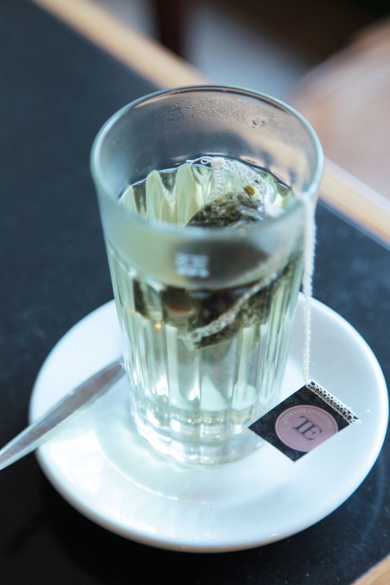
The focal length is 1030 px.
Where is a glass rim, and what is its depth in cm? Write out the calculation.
Pixel: (193, 228)
Endpoints: (90, 161), (321, 163)
Apparent size = √((321 − 90)² + (163 − 161)²) = 231 px
Real size ≈ 7.6 cm
Distance from the camera = focal length × real size / apparent size = 1030 × 7.6 / 231 = 33.9 cm
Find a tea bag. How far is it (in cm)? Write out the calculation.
Pixel: (224, 299)
Endpoints: (198, 348), (250, 169)
Apparent size = √((250 − 198)² + (348 − 169)²) = 186 px
Real size ≈ 6.3 cm
Distance from the camera = focal length × real size / apparent size = 1030 × 6.3 / 186 = 34.9 cm
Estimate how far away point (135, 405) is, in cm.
39.6
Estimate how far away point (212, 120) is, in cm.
37.4
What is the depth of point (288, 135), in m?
0.356
